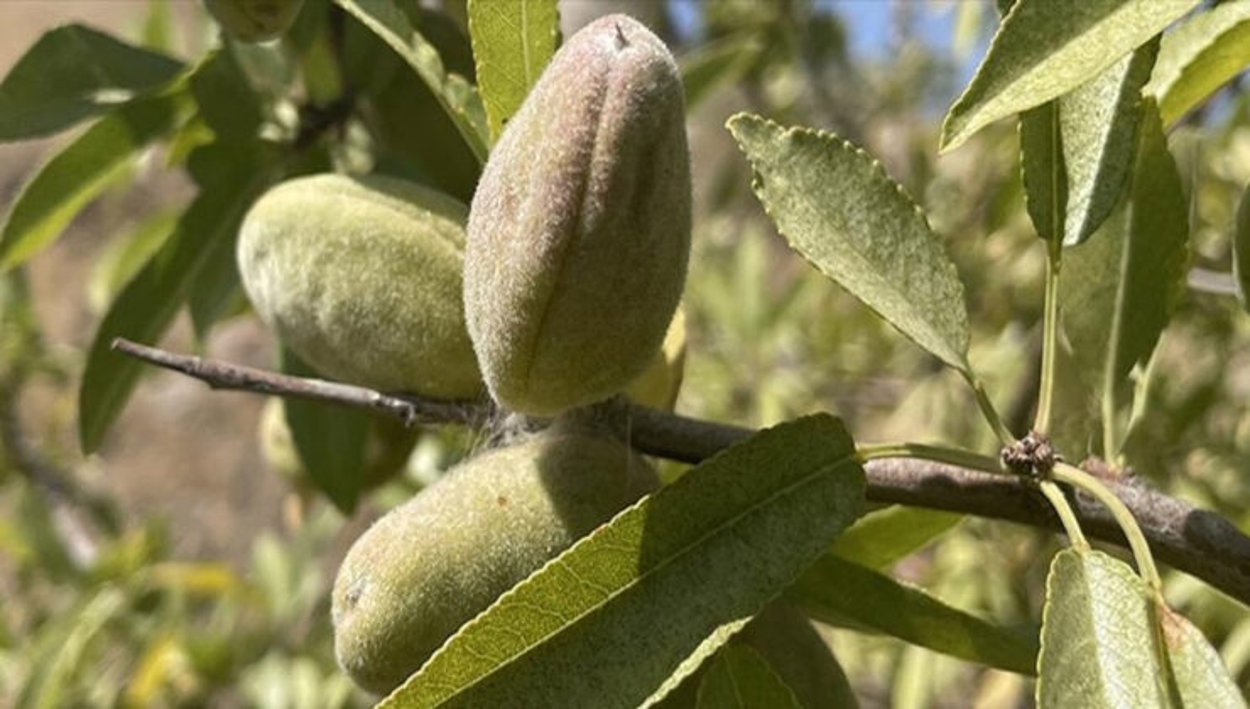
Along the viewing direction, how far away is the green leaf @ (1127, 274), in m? 0.229 m
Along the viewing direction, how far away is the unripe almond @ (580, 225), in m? 0.189 m
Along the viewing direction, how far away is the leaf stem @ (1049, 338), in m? 0.218 m
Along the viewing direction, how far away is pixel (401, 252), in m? 0.226 m
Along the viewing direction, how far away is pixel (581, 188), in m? 0.188 m
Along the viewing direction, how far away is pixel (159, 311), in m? 0.289 m
